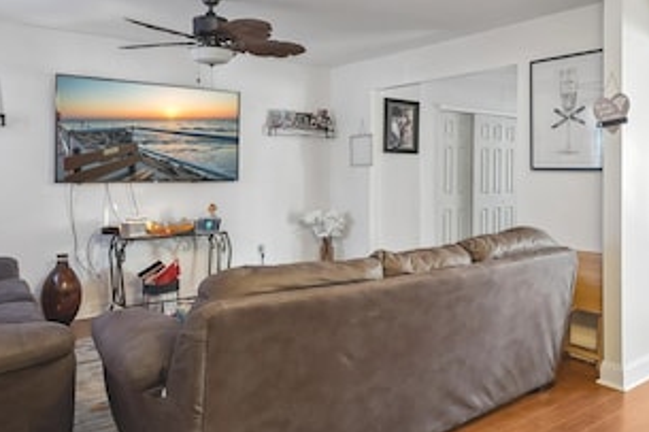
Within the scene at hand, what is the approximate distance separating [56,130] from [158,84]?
913 millimetres

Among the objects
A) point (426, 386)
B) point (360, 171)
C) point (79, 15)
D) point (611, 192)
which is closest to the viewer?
point (426, 386)

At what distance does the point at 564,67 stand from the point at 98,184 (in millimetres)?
3847

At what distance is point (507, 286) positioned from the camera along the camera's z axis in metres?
2.81

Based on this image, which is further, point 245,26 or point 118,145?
point 118,145

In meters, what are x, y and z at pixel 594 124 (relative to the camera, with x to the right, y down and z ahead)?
(1.76, -0.59, 3.49)

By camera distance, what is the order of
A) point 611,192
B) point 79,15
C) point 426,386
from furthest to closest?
point 79,15, point 611,192, point 426,386

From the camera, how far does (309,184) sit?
6.20 meters

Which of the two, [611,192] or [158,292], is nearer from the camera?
[611,192]

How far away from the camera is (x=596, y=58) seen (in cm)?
349

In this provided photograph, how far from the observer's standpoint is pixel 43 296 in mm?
4640

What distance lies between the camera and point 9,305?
11.7 ft

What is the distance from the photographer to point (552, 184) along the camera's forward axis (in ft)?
12.7

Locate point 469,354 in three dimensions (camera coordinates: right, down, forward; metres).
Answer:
(0.71, 0.66, 2.72)

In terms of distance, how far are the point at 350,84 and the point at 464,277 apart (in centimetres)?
376

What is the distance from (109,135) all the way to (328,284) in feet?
11.4

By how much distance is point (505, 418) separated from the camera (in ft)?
9.66

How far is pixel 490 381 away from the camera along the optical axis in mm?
2884

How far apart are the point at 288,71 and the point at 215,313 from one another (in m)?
4.34

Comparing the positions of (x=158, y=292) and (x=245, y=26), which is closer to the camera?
(x=245, y=26)

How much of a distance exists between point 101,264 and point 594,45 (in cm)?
424

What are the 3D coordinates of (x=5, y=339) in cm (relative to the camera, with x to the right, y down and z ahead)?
(-118, 45, 238)

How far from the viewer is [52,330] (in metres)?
2.49
